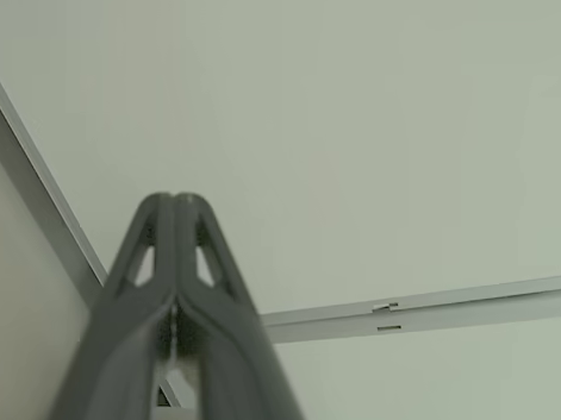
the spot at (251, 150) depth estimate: 743 millimetres
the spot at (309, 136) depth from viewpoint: 732 millimetres
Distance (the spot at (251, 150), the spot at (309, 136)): 72 millimetres
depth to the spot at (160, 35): 650 millimetres
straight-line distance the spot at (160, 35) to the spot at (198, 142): 148 millimetres
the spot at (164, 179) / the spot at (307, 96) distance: 215 millimetres
